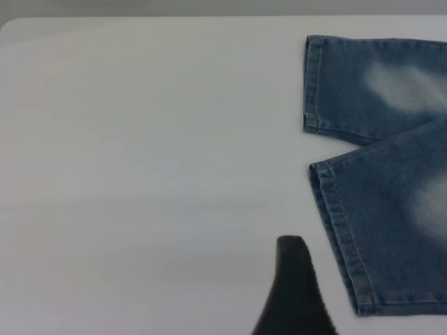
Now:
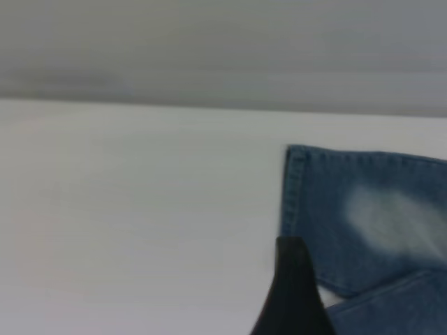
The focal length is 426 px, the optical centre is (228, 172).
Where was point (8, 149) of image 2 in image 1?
[54, 51]
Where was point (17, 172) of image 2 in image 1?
[63, 66]
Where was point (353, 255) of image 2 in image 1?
[375, 112]
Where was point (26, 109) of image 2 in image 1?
[66, 23]
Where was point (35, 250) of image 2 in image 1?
[84, 120]
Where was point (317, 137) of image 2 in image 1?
[334, 32]
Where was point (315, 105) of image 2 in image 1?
[330, 16]
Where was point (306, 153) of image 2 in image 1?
[324, 40]
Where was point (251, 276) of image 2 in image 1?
[279, 132]
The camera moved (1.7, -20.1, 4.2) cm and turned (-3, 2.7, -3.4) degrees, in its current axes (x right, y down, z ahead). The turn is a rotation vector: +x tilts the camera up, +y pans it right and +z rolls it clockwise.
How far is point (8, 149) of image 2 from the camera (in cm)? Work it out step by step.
In image 1: (54, 51)
Lens distortion: small
With the camera's turn undone = (54, 51) rotated by (3, -2.7, 3.4) degrees = (35, 13)
Parallax in y = 13 - 149 = -136 px
Pixels from centre = 13 - 172 = -159 px
Depth = (focal length × move down - pixels from centre × move ahead) / parallax = (426 × (-20.1) - (-159) × 4.2) / (-136) = (-8562.6 - (-667.8)) / (-136) = -7894.8 / (-136) = 58.1 cm
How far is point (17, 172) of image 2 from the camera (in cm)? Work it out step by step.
In image 1: (63, 66)
Lens distortion: small
With the camera's turn undone = (63, 66) rotated by (3, -2.7, 3.4) degrees = (44, 29)
Parallax in y = 29 - 172 = -143 px
Pixels from centre = 29 - 172 = -143 px
Depth = (focal length × move down - pixels from centre × move ahead) / parallax = (426 × (-20.1) - (-143) × 4.2) / (-143) = (-8562.6 - (-600.6)) / (-143) = -7962 / (-143) = 55.7 cm
